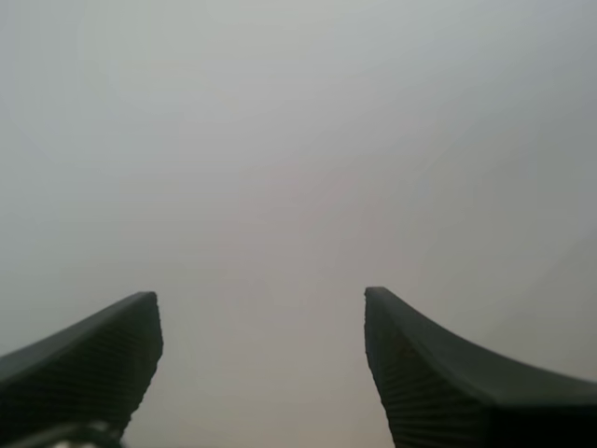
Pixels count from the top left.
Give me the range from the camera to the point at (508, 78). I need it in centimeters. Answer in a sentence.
Seen from the camera, the point at (508, 78) lies at a depth of 33.6 cm.
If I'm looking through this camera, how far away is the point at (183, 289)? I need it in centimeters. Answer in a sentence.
The z-distance from the camera to the point at (183, 289) is 40.8 cm.
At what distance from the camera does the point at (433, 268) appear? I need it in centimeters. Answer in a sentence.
The distance from the camera to the point at (433, 268) is 40.3 cm.
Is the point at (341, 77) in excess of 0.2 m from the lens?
Yes
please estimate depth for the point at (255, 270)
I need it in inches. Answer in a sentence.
The camera is separated from the point at (255, 270) by 15.8 in.
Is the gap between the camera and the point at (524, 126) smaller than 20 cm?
No
